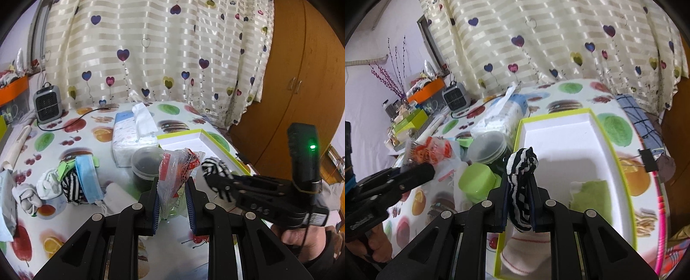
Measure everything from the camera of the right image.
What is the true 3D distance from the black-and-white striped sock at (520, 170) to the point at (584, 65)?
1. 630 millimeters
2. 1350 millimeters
1. 630 millimeters
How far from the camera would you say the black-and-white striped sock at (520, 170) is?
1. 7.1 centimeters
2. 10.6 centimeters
2. 10.6 centimeters
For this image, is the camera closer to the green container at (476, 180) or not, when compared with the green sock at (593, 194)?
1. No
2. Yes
1. No
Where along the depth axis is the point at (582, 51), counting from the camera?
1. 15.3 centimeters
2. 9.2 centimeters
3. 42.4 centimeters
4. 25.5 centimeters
3. 42.4 centimeters
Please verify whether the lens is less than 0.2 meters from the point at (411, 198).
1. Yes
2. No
2. No
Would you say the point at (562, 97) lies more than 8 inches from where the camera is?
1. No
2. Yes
2. Yes
